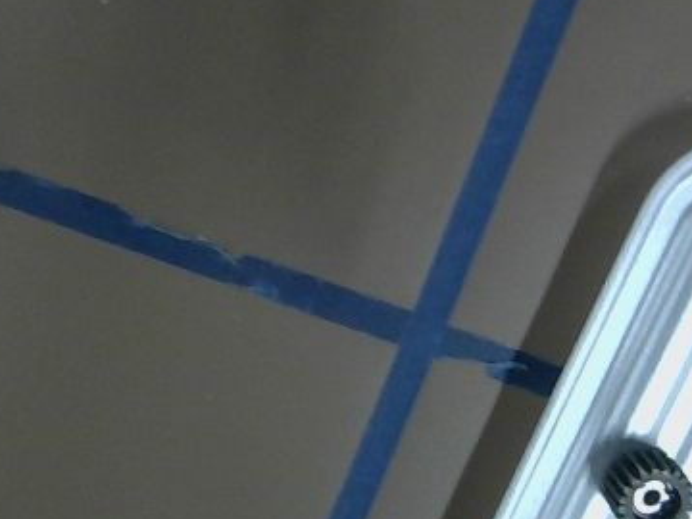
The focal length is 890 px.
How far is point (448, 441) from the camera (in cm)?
23.9
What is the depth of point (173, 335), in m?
0.23
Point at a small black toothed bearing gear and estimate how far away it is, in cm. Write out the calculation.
Location: (646, 487)
Edges: (610, 504), (677, 465)
Apparent size = √((677 - 610)² + (504 - 465)²) = 78 px
Actual size ≈ 2.0 cm
Distance = focal length · actual size / apparent size = 890 · 2.0 / 78 = 22.8 cm
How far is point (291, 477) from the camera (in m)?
0.24
